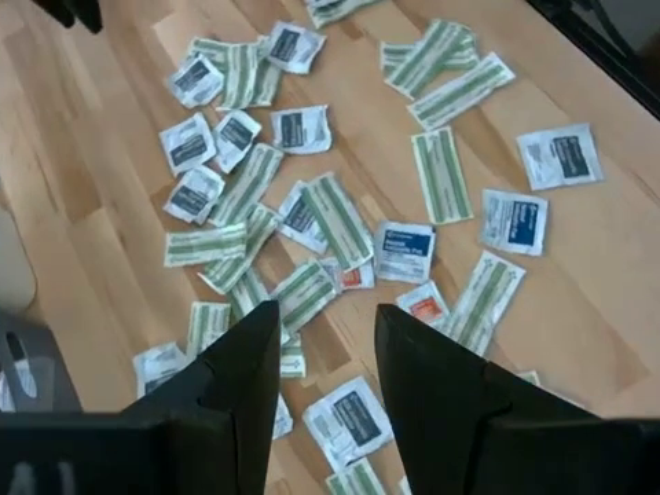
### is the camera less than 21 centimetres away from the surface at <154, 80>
No

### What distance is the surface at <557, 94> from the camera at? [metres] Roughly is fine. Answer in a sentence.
Along the camera's viewing axis, the surface at <557, 94> is 0.40 metres out.

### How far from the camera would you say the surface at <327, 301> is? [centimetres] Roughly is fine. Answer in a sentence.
From the lens, the surface at <327, 301> is about 37 centimetres away.

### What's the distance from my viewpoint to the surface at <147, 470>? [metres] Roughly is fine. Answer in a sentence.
Along the camera's viewing axis, the surface at <147, 470> is 0.03 metres out.

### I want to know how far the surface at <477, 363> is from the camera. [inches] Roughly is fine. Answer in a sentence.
The distance from the camera to the surface at <477, 363> is 3 inches.

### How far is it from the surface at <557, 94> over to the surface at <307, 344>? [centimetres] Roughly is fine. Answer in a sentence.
The real-world distance between the surface at <557, 94> and the surface at <307, 344> is approximately 30 centimetres.

